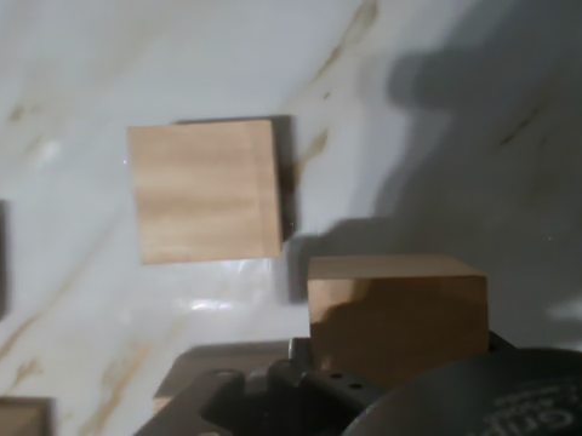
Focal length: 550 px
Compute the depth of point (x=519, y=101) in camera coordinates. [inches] Approx. 11.2 in
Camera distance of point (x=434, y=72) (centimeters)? Approx. 28.2 cm
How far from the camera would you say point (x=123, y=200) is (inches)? Approx. 11.4 in
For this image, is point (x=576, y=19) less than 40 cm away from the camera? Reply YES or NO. YES
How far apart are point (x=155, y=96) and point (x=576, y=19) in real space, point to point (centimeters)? Approx. 21.9 cm
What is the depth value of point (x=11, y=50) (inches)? Approx. 11.1 in
